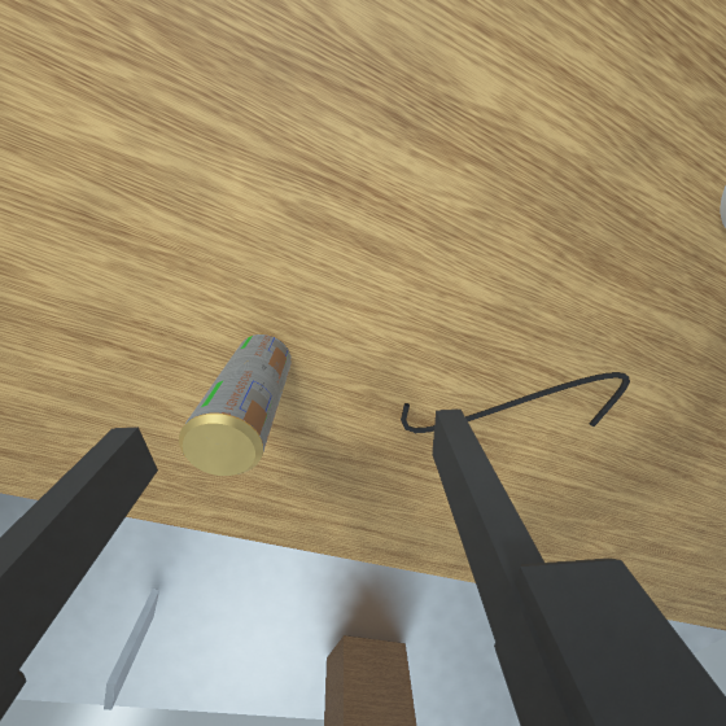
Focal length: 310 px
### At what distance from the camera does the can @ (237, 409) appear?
8.0 inches

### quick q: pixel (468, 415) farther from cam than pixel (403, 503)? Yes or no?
No

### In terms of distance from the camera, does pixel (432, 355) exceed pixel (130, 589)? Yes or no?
No

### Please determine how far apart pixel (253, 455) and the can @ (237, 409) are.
1.3 inches

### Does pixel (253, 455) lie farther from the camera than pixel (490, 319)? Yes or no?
No

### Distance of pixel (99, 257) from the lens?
10.5 inches

